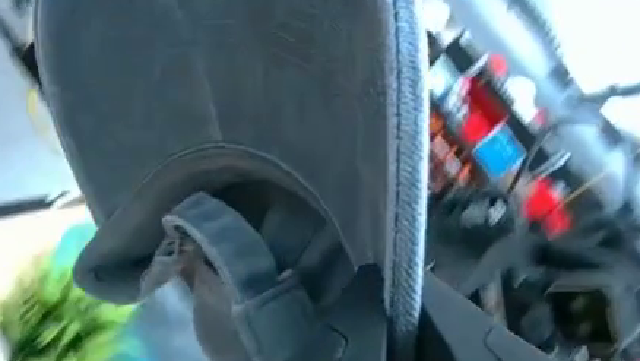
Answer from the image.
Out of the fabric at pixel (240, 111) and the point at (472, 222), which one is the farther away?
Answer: That's the point at (472, 222).
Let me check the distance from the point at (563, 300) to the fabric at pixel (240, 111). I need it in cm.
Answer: It comes to 27.2 centimetres.
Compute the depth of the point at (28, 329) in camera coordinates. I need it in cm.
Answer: That's 38.3 centimetres.
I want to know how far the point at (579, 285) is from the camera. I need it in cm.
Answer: It's roughly 31.4 centimetres from the lens.
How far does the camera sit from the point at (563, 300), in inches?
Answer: I'd estimate 12.5 inches.
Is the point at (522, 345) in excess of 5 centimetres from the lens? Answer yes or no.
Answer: yes
